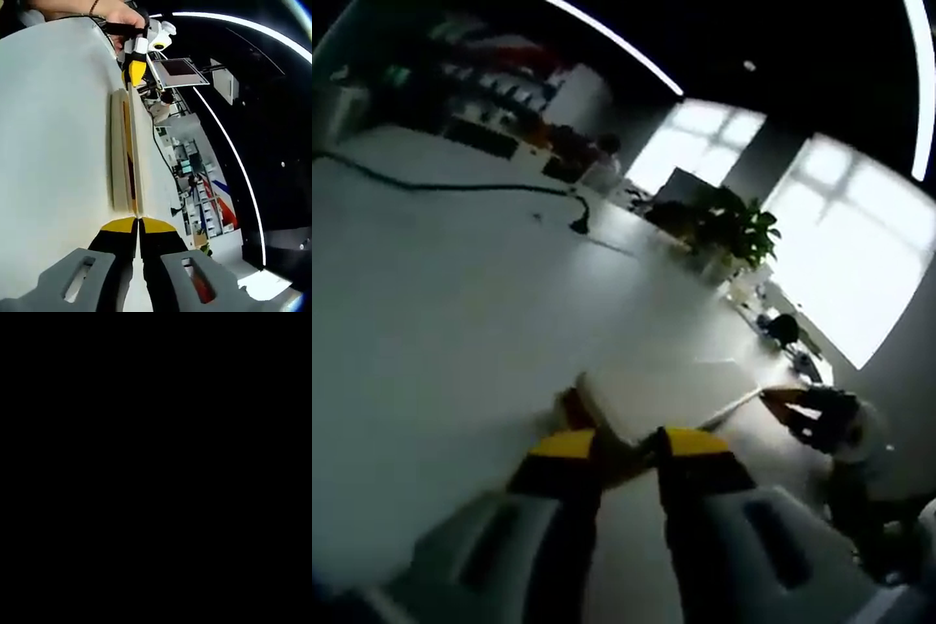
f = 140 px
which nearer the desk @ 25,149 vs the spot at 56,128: The desk @ 25,149
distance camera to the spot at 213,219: 4.15 m
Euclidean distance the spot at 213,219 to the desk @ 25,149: 5.11 m
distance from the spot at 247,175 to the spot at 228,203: 1.61 m
